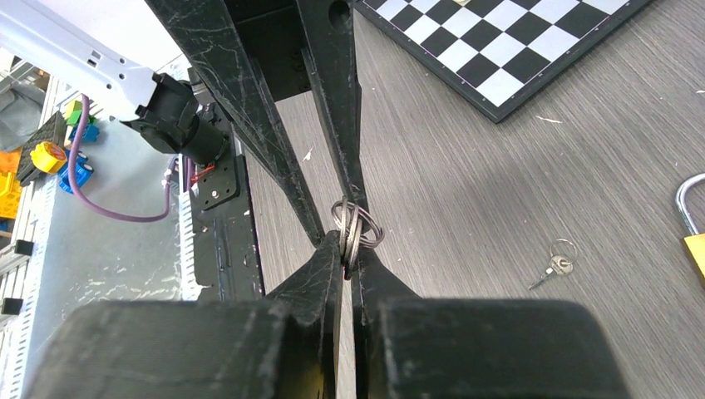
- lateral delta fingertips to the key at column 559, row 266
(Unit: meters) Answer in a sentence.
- The lateral shift required before the jaws line up with the key at column 559, row 266 is 0.187 meters right.
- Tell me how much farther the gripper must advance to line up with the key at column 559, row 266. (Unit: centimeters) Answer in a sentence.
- Only counting the approach direction, the key at column 559, row 266 is forward of the fingertip plane by 7.7 centimeters.
